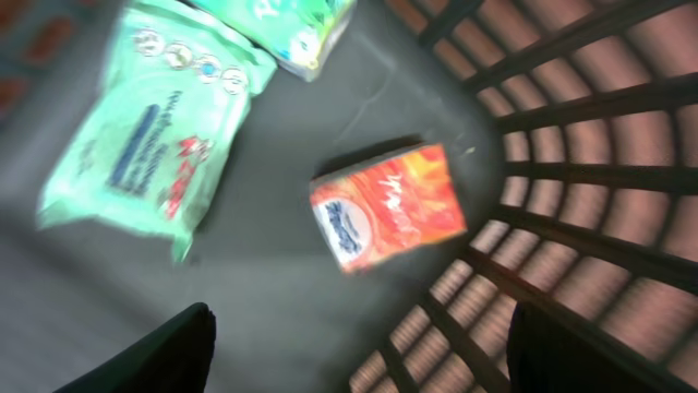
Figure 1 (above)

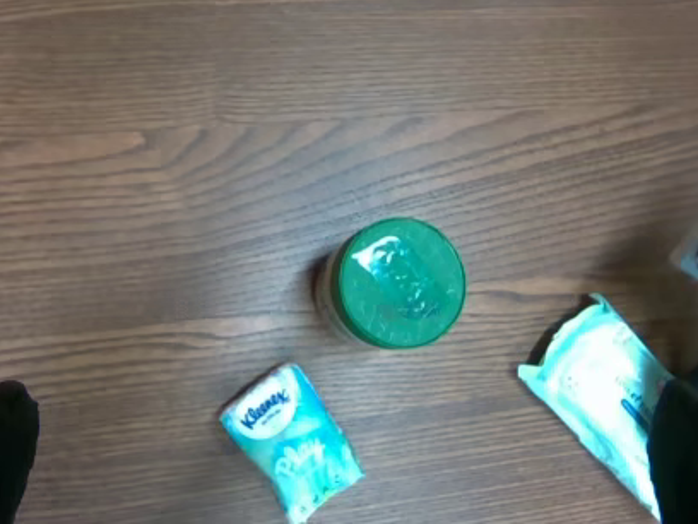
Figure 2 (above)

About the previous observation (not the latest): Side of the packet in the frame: left.
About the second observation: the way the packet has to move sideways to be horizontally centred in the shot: left.
